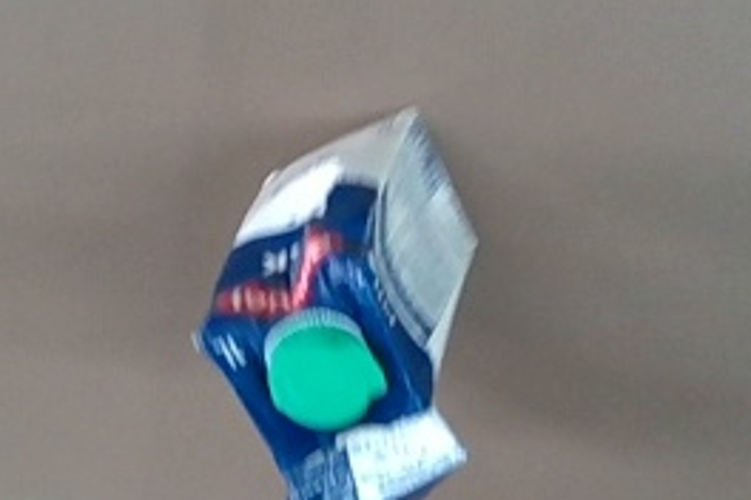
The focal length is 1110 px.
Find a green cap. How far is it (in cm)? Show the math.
Location: (328, 379)
Edge pixels: (288, 319), (350, 424)
Apparent size = sqrt((350 - 288)^2 + (424 - 319)^2) = 122 px
Actual size ≈ 3.6 cm
Distance from the camera = focal length * actual size / apparent size = 1110 * 3.6 / 122 = 32.8 cm
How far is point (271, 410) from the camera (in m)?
0.330
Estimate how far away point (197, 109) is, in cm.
50.2
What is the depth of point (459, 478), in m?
0.558
